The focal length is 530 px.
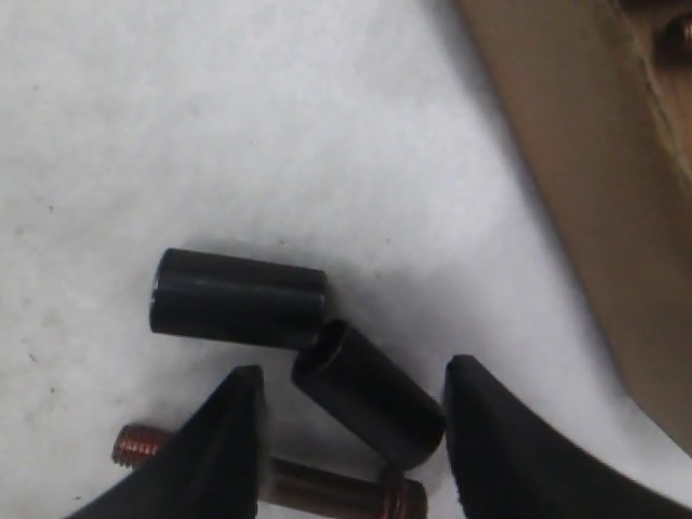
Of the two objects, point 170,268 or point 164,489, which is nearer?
point 164,489

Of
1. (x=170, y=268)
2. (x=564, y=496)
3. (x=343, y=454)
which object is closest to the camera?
(x=564, y=496)

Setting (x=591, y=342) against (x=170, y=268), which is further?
(x=591, y=342)

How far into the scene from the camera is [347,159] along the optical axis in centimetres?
11.9

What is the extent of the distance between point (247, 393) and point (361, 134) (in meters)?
0.059

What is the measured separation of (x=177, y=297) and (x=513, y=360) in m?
0.090

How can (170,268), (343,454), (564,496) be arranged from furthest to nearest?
1. (343,454)
2. (170,268)
3. (564,496)

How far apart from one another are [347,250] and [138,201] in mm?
48

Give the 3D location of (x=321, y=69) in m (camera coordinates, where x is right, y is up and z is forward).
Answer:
(-0.005, 0.035, 0.112)

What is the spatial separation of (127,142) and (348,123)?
4.7 centimetres

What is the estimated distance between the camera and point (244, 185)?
0.118 meters

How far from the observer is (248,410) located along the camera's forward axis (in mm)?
104

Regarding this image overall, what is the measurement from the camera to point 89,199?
114 millimetres

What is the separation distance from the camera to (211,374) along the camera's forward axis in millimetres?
131

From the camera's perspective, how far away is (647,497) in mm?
67

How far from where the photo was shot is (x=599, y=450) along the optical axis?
0.520ft

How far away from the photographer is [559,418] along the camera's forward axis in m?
0.153

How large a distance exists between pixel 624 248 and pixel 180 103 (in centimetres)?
9.5

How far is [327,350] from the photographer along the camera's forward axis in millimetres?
115

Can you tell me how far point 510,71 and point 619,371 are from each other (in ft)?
0.297

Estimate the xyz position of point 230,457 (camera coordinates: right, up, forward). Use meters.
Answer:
(-0.020, -0.039, 0.094)

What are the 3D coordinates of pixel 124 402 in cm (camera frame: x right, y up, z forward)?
(-5.4, -4.0, 13.0)

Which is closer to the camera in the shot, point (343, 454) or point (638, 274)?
point (638, 274)
